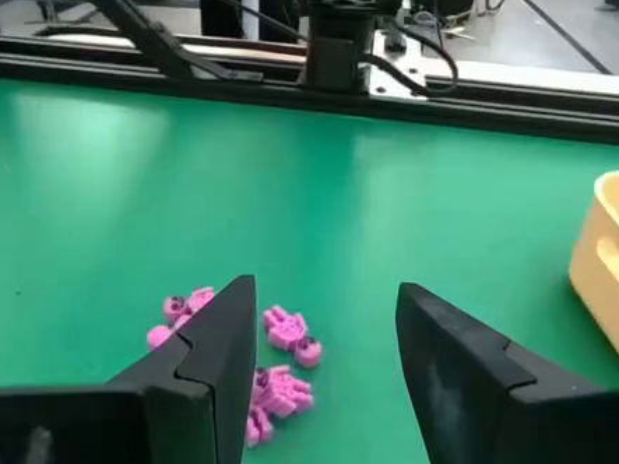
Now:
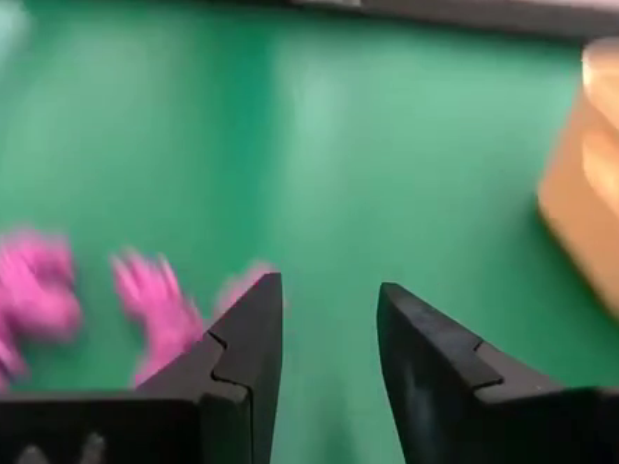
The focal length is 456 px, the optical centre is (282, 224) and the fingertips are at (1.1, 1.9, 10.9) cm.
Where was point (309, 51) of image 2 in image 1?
[385, 143]
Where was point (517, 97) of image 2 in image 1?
[559, 184]
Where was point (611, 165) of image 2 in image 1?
[616, 249]
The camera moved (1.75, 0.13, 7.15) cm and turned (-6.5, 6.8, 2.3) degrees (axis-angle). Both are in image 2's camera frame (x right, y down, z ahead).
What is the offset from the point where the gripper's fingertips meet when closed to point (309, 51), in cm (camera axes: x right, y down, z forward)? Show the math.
In image 1: (385, 143)
Lens distortion: small
With the camera's turn undone = (385, 143) rotated by (6.5, -6.8, -2.3) degrees = (327, 87)
Shift in y = 87 − 51 = 36 px
Pixels from centre = 87 − 224 = -137 px
Depth = (focal length × move down − pixels from centre × move ahead) / shift = (456 × 0.13 − (-137) × 7.15) / 36 = (59.28 − (-979.55)) / 36 = 1038.83 / 36 = 28.9 cm
Right of the camera = (x − centre x) × depth / focal length = (309 − 282) × 28.9 / 456 = 1.7 cm
Down from the camera = (y − centre y) × depth / focal length = (51 − 224) × 28.9 / 456 = -11.0 cm
From the fingertips = (right, down, depth) − fingertips = (1.7, -11.0, 28.9) − (1.1, 1.9, 10.9) = (0.6, -12.9, 18.0) cm
If I closed now, would that point be between the fingertips? no
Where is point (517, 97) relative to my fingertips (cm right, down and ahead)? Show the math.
In image 1: (559, 184)
Lens distortion: small
With the camera's turn undone = (559, 184) rotated by (6.5, -6.8, -2.3) degrees = (491, 126)
Shift in y = 126 − 97 = 29 px
Pixels from centre = 126 − 224 = -98 px
Depth = (focal length × move down − pixels from centre × move ahead) / shift = (456 × 0.13 − (-98) × 7.15) / 29 = (59.28 − (-700.7)) / 29 = 759.98 / 29 = 26.2 cm
Right of the camera = (x − centre x) × depth / focal length = (517 − 282) × 26.2 / 456 = 13.5 cm
Down from the camera = (y − centre y) × depth / focal length = (97 − 224) × 26.2 / 456 = -7.3 cm
From the fingertips = (right, down, depth) − fingertips = (13.5, -7.3, 26.2) − (1.1, 1.9, 10.9) = (12.4, -9.2, 15.3) cm
If I closed now, would that point be between the fingertips? no
